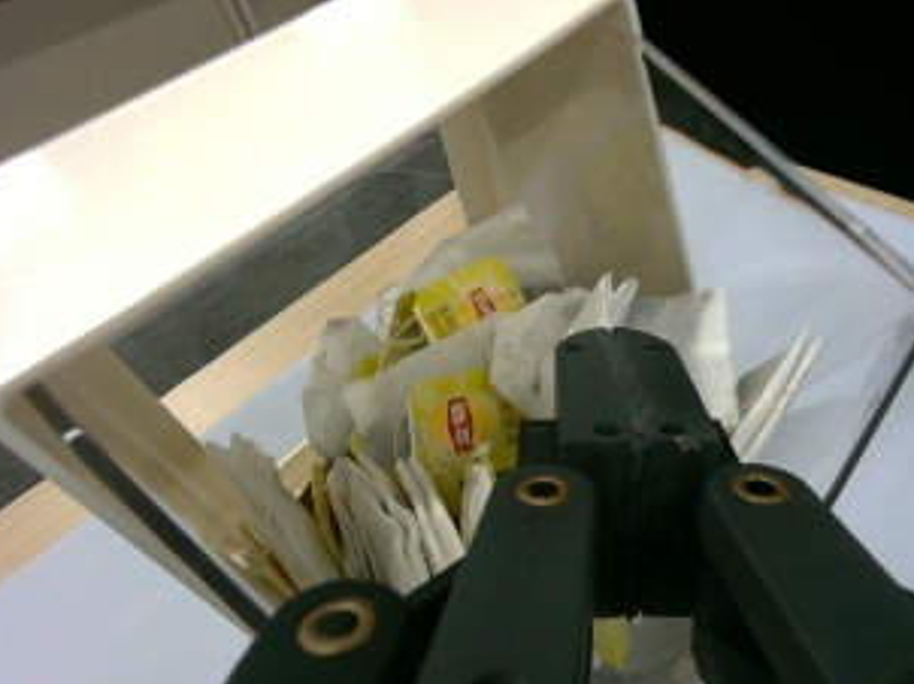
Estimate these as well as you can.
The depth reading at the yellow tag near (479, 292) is 19 centimeters.
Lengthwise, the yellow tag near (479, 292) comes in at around 3 centimeters.
